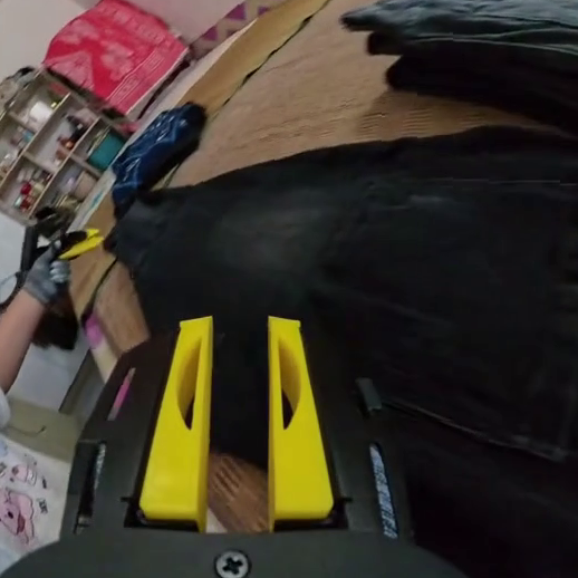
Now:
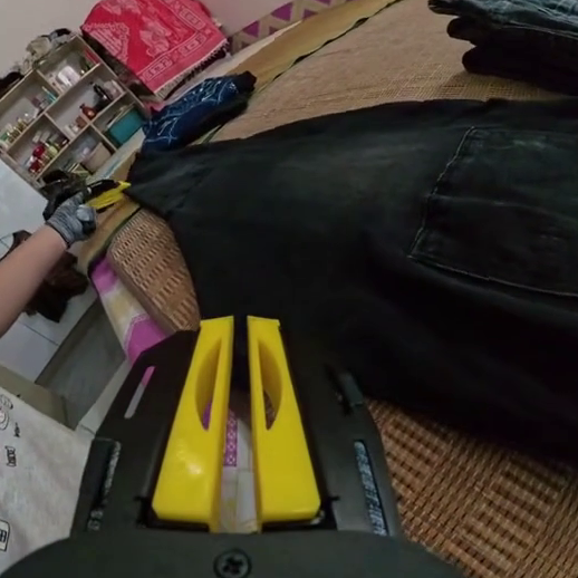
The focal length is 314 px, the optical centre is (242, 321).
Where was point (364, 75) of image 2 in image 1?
[298, 101]
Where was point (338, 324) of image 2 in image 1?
[243, 403]
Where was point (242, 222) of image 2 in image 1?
[187, 293]
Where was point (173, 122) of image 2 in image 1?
[136, 164]
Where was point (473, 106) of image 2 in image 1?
[380, 151]
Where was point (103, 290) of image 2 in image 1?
[93, 344]
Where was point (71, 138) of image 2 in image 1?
[55, 172]
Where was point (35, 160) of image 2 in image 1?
[23, 198]
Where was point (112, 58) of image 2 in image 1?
[79, 88]
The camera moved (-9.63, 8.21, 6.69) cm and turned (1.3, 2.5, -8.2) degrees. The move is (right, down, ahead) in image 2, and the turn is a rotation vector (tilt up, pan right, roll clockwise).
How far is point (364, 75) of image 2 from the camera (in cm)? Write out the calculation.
In image 1: (298, 101)
Lens distortion: too large to triangulate
Depth by eye ≈ 49.8 cm
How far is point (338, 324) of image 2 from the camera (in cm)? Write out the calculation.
In image 1: (243, 403)
Lens distortion: small
With the camera's turn undone = (243, 403) rotated by (-1.3, -2.5, 8.2) degrees = (217, 409)
Parallax in x = 217 − 338 = -121 px
Pixels from centre = 217 − 242 = -25 px
Depth = (focal length × move right − pixels from centre × move ahead) / parallax = (314 × (-9.63) − (-25) × 6.69) / (-121) = (-3023.82 − (-167.25)) / (-121) = -2856.57 / (-121) = 23.6 cm
